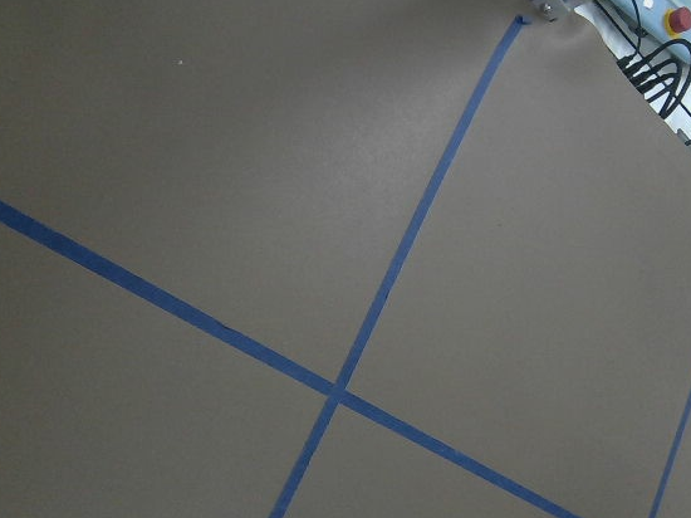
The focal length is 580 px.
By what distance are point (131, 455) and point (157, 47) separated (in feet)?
0.814

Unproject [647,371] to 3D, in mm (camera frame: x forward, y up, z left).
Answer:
(578, -114, -305)

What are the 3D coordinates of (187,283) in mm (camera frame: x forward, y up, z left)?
(369, -15, 99)

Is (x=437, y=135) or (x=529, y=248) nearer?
(x=437, y=135)

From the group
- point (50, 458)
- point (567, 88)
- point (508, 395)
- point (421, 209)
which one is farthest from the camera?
point (567, 88)

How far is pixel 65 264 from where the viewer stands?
0.337 meters

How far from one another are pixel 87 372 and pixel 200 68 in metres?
0.198

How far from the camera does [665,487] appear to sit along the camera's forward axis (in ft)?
1.938

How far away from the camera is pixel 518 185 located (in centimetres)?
49.9

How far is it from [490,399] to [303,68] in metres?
0.300

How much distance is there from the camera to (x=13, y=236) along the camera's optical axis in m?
0.326

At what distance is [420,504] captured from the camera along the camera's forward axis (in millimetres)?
448

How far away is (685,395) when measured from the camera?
1.995ft

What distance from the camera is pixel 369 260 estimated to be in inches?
16.92

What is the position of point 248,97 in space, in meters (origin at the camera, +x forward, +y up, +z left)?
(0.389, 0.106, 0.064)

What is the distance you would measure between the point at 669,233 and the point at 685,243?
0.031 meters

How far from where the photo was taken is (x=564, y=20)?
1.726 feet

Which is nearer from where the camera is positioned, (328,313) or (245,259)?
(245,259)

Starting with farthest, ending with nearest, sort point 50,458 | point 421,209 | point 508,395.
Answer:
point 508,395 → point 421,209 → point 50,458

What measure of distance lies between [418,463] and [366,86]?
289 mm

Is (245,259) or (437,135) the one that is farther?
(437,135)

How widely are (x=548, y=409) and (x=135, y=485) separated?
0.347 m

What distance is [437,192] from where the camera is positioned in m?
0.459
